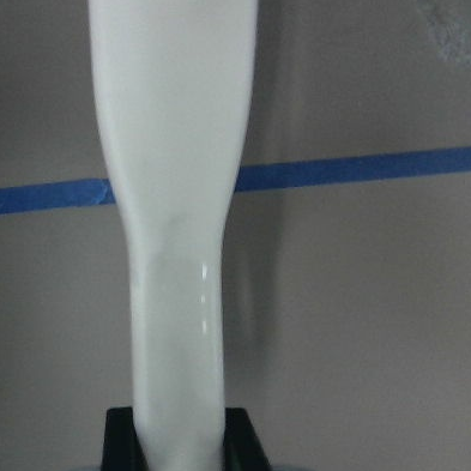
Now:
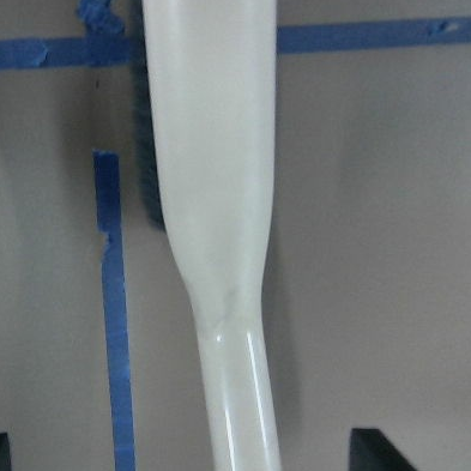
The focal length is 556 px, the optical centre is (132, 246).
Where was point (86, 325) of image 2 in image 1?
hidden
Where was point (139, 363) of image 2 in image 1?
hidden
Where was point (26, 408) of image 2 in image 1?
out of view
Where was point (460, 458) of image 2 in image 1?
out of view
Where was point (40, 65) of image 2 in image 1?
moved
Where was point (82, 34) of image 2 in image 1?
hidden
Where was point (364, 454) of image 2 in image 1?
on the gripper
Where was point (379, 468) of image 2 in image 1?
on the gripper
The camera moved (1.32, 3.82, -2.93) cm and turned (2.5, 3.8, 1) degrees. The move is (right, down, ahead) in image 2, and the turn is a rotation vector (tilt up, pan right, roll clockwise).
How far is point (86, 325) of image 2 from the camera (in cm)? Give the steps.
Match in image 1: hidden, so can't triangulate
Depth: about 26.6 cm
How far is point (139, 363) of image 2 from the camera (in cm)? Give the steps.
Match in image 1: hidden, so can't triangulate
Depth: about 27.8 cm
